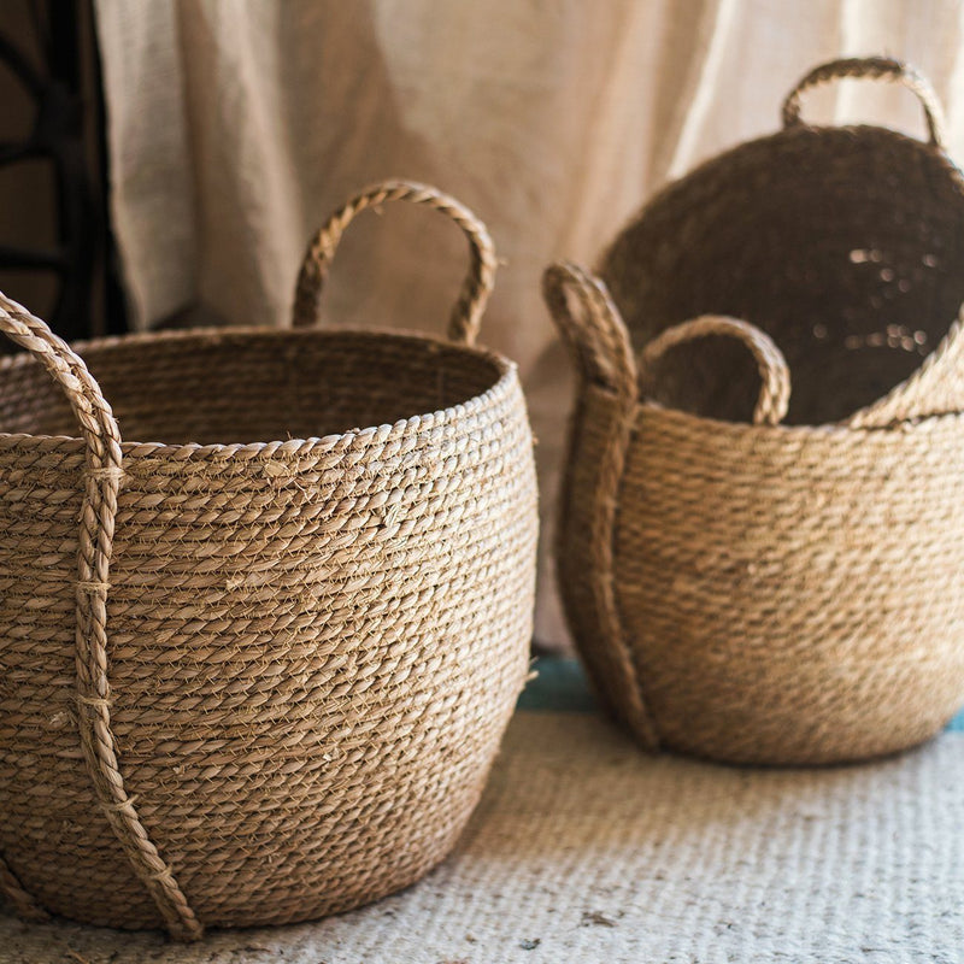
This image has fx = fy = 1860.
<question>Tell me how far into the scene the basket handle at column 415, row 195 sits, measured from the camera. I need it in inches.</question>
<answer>Approximately 48.1 inches.</answer>
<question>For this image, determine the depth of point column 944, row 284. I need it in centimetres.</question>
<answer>Roughly 145.3 centimetres.</answer>
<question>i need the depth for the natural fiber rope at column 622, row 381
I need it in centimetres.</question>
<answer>Estimated at 128.1 centimetres.</answer>
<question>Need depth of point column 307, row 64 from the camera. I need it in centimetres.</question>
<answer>Point column 307, row 64 sits about 154.9 centimetres away.</answer>
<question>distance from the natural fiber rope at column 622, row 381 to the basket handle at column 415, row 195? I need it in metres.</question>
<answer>My estimate is 0.194 metres.</answer>
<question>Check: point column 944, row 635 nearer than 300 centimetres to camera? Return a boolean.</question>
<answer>true</answer>
